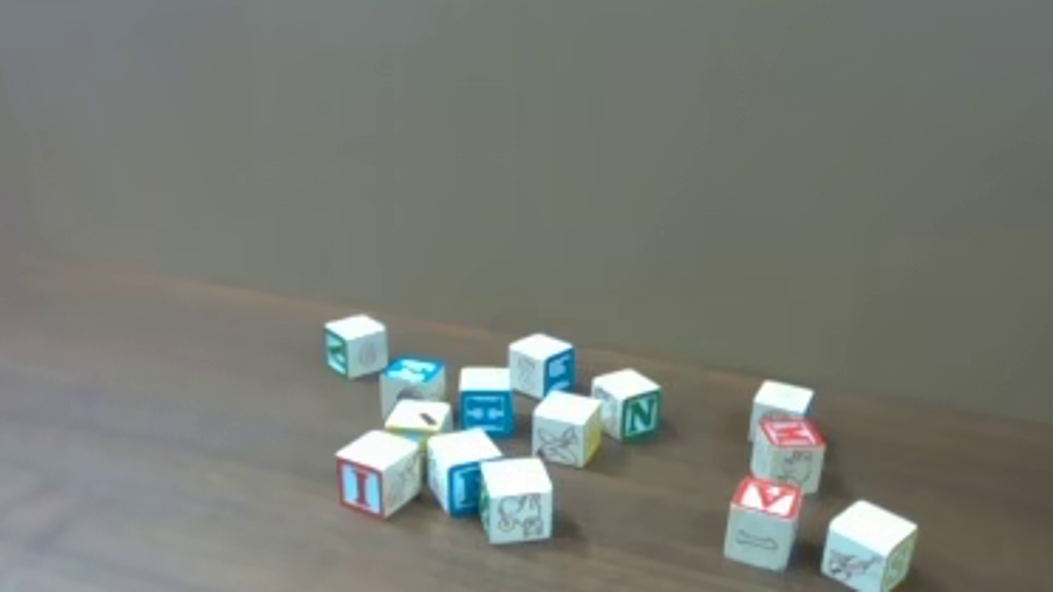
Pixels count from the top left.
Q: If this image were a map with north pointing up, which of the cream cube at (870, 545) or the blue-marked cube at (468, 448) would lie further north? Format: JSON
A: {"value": "the blue-marked cube"}
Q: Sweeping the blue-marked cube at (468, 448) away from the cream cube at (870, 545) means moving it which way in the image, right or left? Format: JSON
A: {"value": "left"}
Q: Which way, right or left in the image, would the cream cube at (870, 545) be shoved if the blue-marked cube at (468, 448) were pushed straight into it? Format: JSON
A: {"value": "right"}
